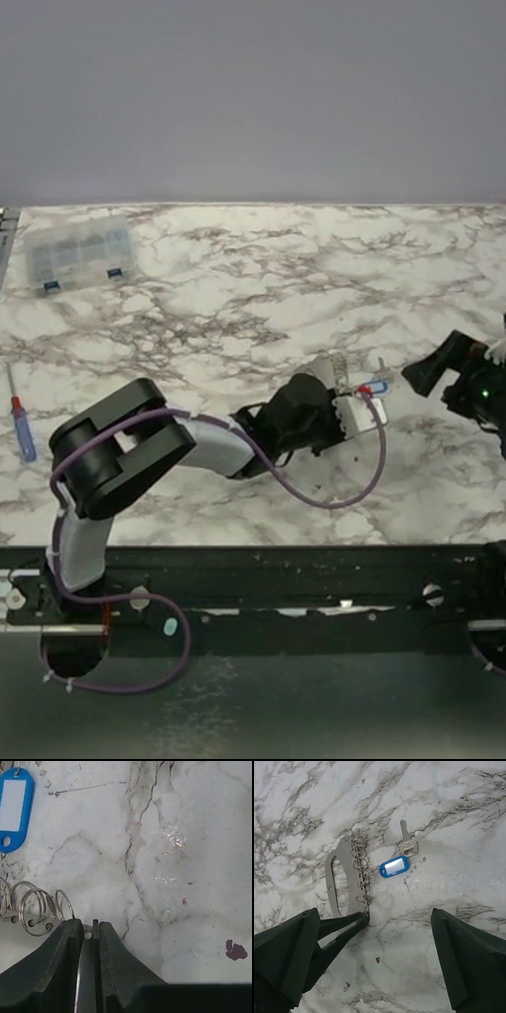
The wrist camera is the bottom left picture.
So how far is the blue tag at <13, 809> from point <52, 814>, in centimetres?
Just about 2.3cm.
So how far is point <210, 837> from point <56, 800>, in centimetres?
Just about 8.4cm.
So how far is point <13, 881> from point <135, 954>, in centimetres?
Just about 7.7cm.
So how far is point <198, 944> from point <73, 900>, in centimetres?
Just about 6.4cm.
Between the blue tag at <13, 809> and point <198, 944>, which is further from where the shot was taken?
Looks like the blue tag at <13, 809>.
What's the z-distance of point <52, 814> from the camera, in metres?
Roughly 0.179m.
